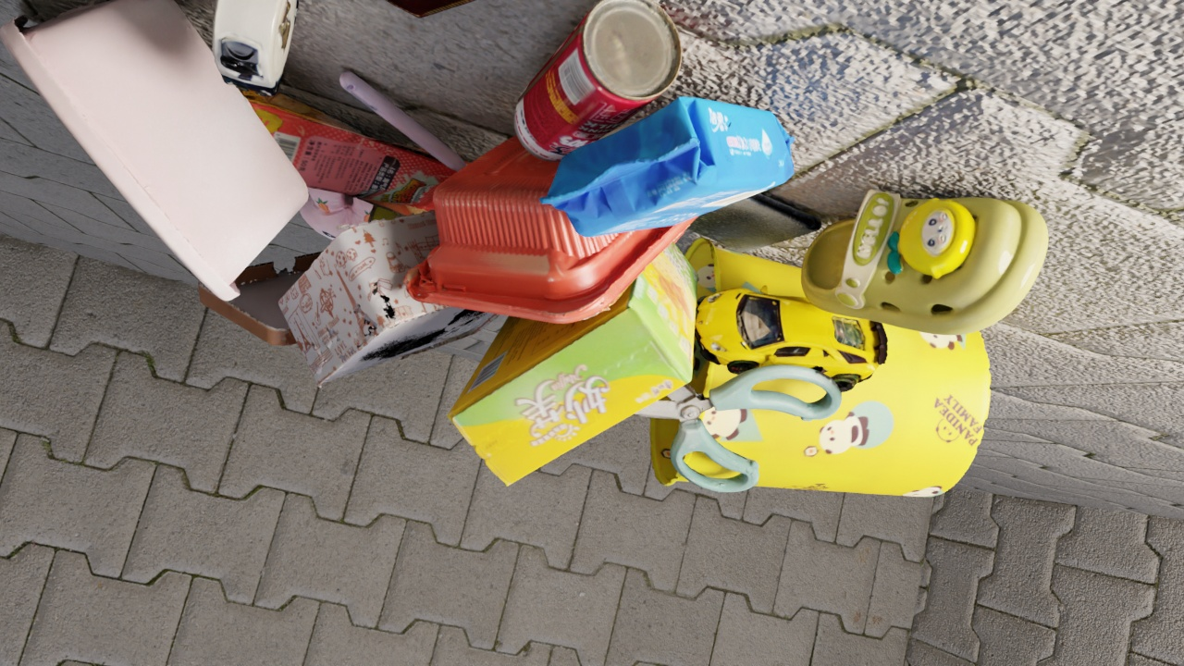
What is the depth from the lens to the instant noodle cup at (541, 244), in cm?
57.7
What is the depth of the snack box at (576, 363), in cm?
64.0
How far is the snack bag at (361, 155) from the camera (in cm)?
72.4
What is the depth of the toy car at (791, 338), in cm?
65.9
